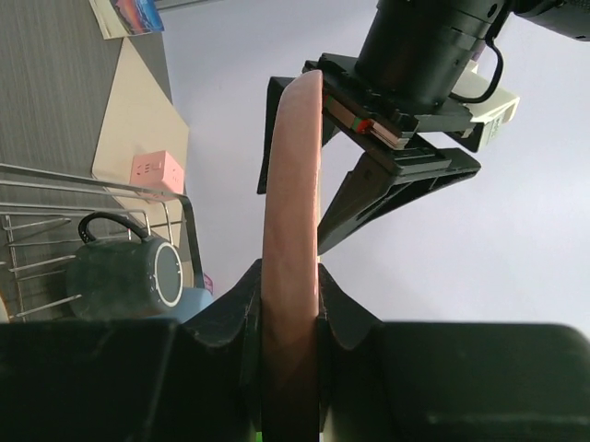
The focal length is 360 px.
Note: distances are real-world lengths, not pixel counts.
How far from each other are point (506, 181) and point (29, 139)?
83.6 centimetres

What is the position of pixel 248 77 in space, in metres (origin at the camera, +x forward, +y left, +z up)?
(0.804, 0.107, 0.320)

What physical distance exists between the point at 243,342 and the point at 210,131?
2.634ft

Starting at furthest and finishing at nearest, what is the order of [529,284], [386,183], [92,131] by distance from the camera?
[529,284] > [92,131] > [386,183]

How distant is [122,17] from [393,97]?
1.793 feet

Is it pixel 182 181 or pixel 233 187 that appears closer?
pixel 182 181

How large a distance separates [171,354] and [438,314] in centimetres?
84.2

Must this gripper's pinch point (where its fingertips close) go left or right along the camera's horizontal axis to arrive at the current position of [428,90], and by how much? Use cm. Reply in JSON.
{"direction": "right", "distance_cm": 7.1}

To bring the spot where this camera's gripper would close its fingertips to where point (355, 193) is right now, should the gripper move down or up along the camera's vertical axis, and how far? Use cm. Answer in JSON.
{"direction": "up", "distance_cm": 3.2}

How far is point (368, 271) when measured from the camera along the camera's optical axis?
798 mm

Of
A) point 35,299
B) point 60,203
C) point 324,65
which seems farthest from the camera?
point 60,203

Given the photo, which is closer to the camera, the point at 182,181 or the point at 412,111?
the point at 412,111

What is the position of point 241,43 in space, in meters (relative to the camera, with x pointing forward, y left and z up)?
(0.803, 0.122, 0.397)

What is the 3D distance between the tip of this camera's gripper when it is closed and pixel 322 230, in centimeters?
6.1

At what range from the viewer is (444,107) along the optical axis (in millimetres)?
203

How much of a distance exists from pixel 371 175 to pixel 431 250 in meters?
0.67

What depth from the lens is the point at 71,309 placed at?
1.286ft

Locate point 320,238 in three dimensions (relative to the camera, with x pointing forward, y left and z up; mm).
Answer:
(208, -14, -10)

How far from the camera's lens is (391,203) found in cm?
22.4

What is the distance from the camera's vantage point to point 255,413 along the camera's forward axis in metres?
0.08

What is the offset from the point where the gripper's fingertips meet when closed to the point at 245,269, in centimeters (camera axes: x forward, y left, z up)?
(66.4, 11.1, -9.1)

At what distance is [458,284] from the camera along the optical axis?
0.79m

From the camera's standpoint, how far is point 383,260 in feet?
2.61

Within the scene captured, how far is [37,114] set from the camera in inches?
15.21

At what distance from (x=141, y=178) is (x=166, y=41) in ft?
1.41

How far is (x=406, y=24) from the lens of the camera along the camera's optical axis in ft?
0.56

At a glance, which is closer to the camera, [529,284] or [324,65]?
[324,65]
